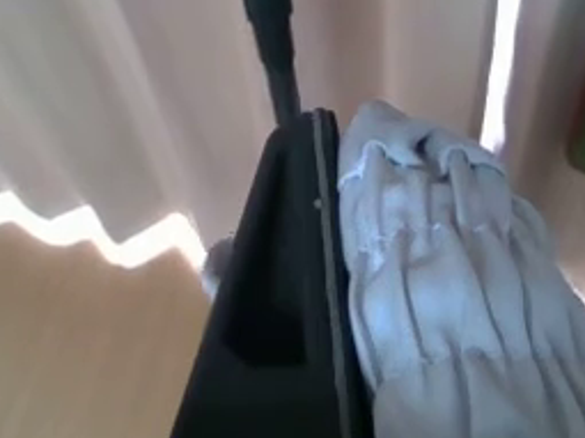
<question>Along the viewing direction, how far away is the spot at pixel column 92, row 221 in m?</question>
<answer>1.450 m</answer>
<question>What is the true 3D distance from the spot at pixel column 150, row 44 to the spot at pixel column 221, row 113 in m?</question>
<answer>0.168 m</answer>
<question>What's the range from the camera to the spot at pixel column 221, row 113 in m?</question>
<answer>0.998 m</answer>
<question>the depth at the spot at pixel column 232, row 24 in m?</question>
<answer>0.844 m</answer>
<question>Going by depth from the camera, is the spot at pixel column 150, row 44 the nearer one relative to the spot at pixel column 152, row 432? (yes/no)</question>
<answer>yes</answer>
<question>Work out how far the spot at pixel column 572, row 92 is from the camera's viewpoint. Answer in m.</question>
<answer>0.761 m</answer>
